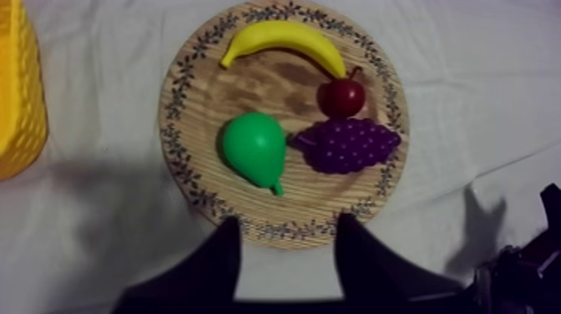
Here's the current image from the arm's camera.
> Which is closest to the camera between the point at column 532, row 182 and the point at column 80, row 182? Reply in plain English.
Comparing the point at column 532, row 182 with the point at column 80, row 182, the nearer to the camera is the point at column 80, row 182.
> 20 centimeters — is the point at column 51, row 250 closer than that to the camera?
nope
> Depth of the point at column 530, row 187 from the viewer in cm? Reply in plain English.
The distance between the camera and the point at column 530, row 187 comes out to 51.2 centimeters.
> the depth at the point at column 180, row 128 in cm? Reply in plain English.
The depth of the point at column 180, row 128 is 36.5 centimeters.
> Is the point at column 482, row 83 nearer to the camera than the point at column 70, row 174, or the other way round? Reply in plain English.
Of the point at column 70, row 174 and the point at column 482, row 83, the camera is closer to the point at column 70, row 174.
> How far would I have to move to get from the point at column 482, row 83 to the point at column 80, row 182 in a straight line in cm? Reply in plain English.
distance from the point at column 482, row 83 to the point at column 80, row 182 is roughly 65.6 centimeters
